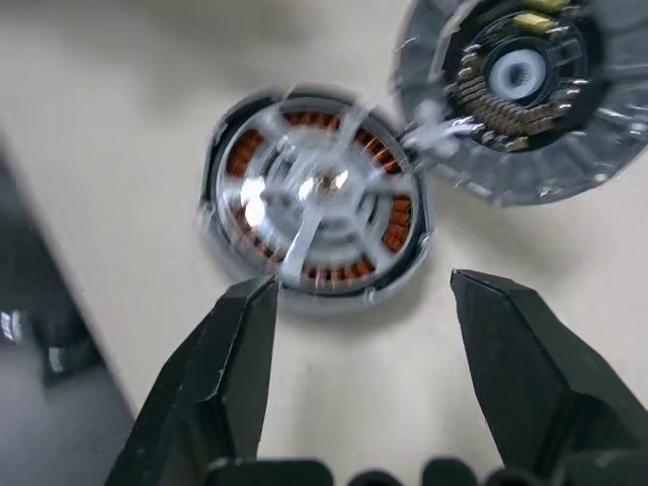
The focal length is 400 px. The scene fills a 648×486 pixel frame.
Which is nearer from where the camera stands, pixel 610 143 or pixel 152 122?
pixel 610 143

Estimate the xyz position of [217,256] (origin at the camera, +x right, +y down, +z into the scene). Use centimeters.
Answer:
(-4.0, 0.5, 15.9)

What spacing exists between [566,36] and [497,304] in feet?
0.322

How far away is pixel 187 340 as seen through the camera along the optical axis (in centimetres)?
7.2

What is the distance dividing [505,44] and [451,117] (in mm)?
30

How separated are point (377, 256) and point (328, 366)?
0.047m

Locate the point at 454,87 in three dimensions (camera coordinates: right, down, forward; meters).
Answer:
(0.051, -0.059, 0.152)

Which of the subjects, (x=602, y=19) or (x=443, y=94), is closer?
(x=602, y=19)

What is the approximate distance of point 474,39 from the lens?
14.1cm

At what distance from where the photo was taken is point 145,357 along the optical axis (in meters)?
0.139

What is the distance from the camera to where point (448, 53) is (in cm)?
14.7

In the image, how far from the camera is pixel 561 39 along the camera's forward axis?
0.126m

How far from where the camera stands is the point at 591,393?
0.061 metres

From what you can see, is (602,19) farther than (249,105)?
No

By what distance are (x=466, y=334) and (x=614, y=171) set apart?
3.23 inches

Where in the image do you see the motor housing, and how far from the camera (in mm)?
(313, 192), 154 mm

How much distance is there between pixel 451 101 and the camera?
154mm

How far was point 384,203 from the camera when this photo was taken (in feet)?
0.530
